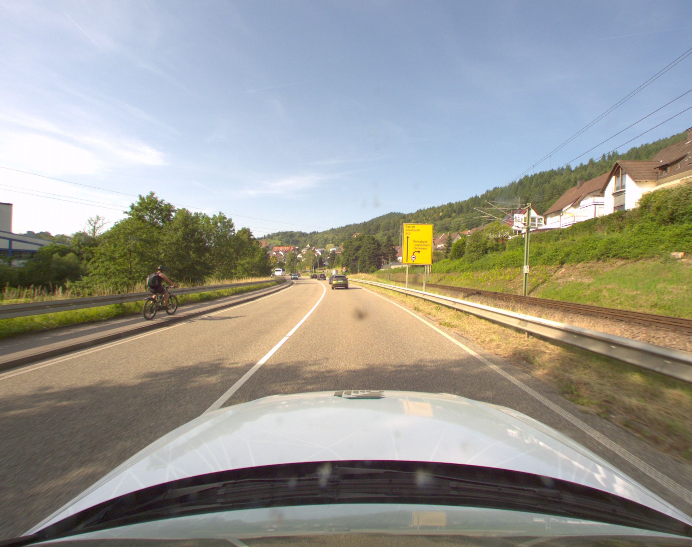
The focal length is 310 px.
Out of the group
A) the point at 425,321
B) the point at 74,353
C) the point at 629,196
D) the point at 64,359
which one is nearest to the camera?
the point at 64,359

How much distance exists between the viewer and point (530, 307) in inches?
512

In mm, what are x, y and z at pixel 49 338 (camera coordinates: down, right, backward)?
(1474, -6849, -7303)

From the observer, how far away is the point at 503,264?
1580 inches

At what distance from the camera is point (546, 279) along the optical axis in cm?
2622

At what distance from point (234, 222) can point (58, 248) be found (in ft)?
169

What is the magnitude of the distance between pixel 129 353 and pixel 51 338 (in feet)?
8.09

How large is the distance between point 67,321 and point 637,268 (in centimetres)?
2673

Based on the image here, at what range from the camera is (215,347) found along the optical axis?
6.74 m

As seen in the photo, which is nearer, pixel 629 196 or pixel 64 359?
pixel 64 359

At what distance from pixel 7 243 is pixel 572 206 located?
114 meters

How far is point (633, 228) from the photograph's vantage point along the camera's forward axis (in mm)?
23831

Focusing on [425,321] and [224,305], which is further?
[224,305]

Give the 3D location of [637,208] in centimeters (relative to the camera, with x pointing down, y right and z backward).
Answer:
(-477, 2166, -2201)

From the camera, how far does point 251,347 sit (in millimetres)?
6614

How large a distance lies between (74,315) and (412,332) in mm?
9450

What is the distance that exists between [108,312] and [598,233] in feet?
119

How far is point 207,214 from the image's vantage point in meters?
50.2

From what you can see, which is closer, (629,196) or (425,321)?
(425,321)

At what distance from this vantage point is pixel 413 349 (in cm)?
610

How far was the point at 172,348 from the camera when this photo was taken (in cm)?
680

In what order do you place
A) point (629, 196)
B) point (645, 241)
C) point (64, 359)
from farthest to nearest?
point (629, 196) > point (645, 241) > point (64, 359)

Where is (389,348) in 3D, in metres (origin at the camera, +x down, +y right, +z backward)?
(1.52, 0.91, -6.29)
